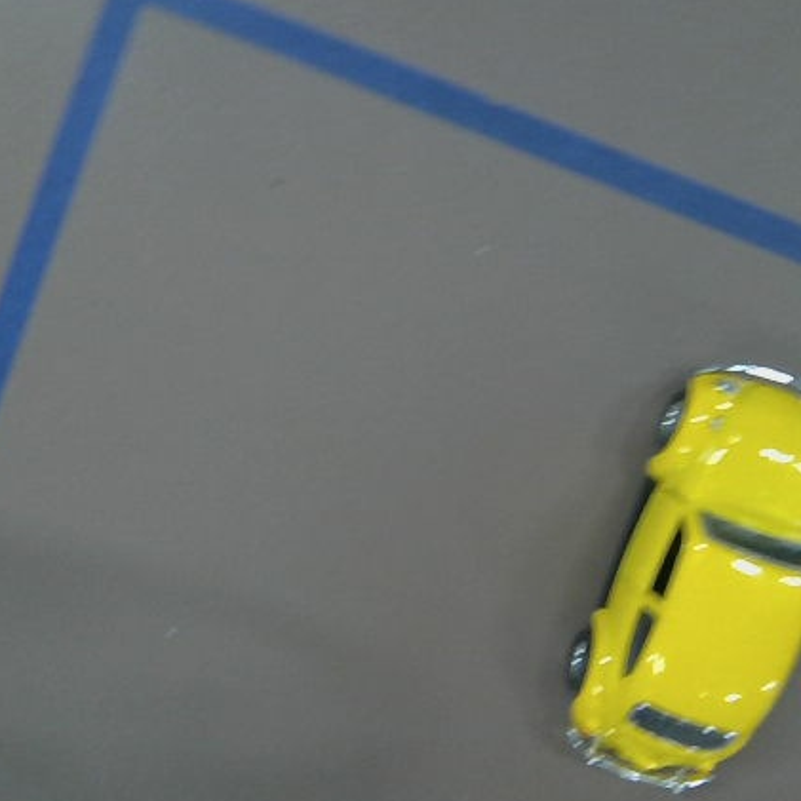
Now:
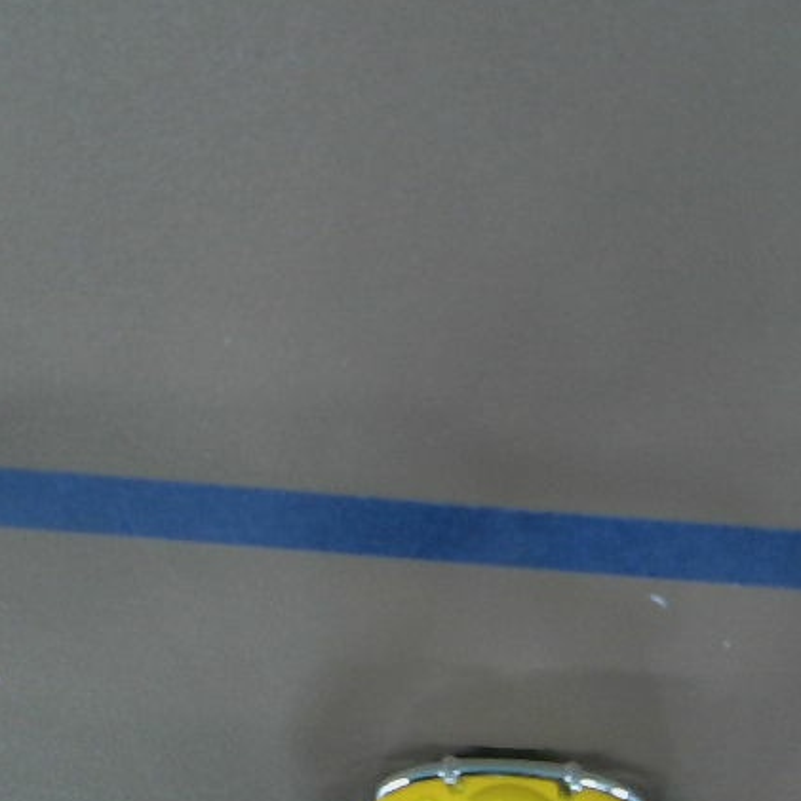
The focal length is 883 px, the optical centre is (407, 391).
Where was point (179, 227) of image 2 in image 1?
[673, 31]
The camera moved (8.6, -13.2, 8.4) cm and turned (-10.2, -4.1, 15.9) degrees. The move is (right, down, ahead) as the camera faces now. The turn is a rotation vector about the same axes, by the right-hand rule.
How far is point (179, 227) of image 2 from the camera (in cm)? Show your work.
Same point in image 1: (673, 31)
Lens distortion: small
Without the rotation = (673, 31) rotated by (10.2, 4.1, -15.9) degrees = (627, -257)
Shift in y = -257 − 227 = -484 px
Pixels from centre = -257 − 391 = -648 px
Depth = (focal length × move down − pixels from centre × move ahead) / shift = (883 × (-13.2) − (-648) × 8.4) / (-484) = (-11655.6 − (-5443.2)) / (-484) = -6212.4 / (-484) = 12.8 cm
